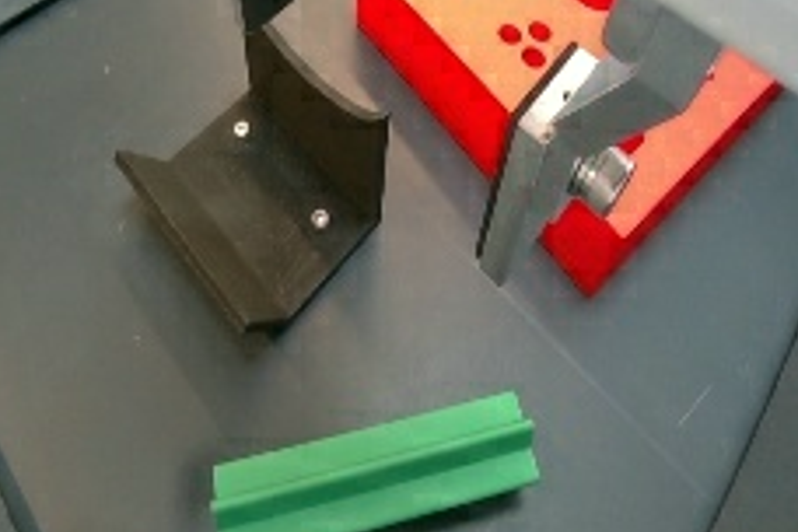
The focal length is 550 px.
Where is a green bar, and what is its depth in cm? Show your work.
Position in the image: (358, 481)
Opposite edges: (215, 518), (531, 439)
Apparent size = √((531 − 215)² + (518 − 439)²) = 326 px
Physical size ≈ 14.9 cm
Distance = focal length × physical size / apparent size = 550 × 14.9 / 326 = 25.1 cm
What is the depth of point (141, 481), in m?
0.274
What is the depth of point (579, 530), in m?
0.267
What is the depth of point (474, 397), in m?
0.296
